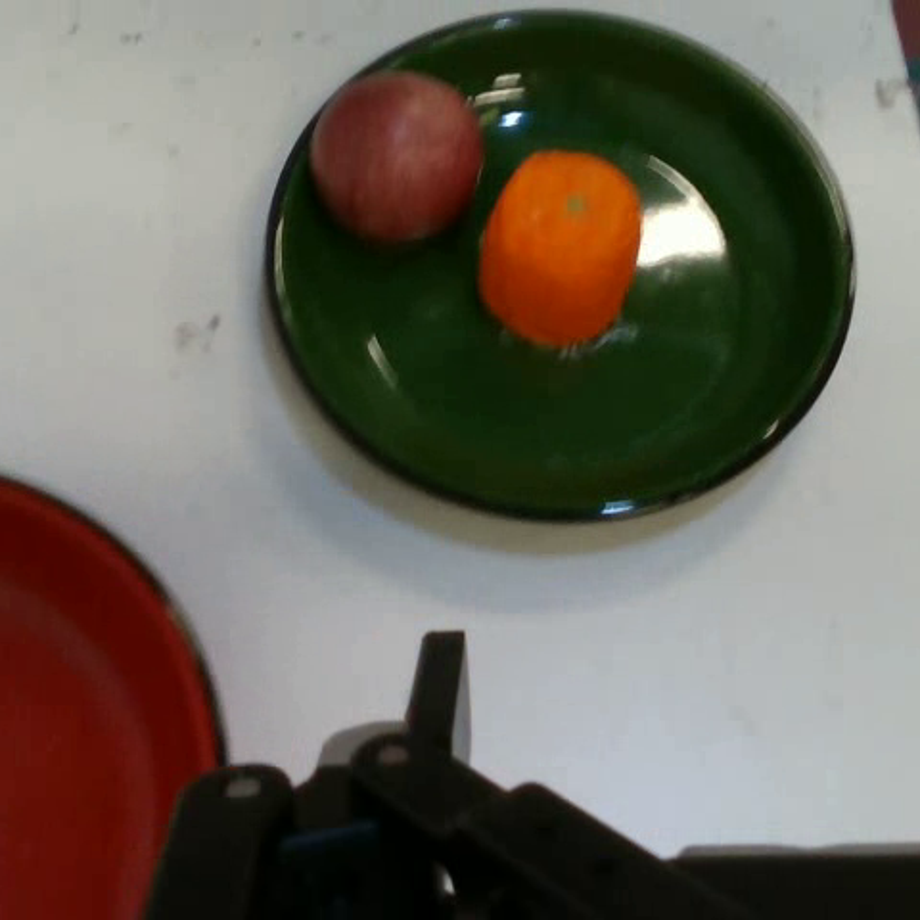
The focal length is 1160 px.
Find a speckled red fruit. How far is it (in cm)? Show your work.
Pixel: (397, 148)
Opposite edges: (311, 157), (482, 157)
Apparent size = 482 - 311 = 171 px
True size ≈ 6.5 cm
Depth = focal length × true size / apparent size = 1160 × 6.5 / 171 = 44.1 cm
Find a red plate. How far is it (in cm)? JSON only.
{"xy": [56, 713], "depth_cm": 39.1}
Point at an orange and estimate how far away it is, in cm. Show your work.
Pixel: (564, 234)
Opposite edges: (530, 340), (591, 156)
Apparent size = √((591 - 530)² + (340 - 156)²) = 194 px
True size ≈ 7.3 cm
Depth = focal length × true size / apparent size = 1160 × 7.3 / 194 = 43.6 cm
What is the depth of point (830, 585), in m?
0.424
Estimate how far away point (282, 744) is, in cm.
39.5
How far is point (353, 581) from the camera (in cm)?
41.9
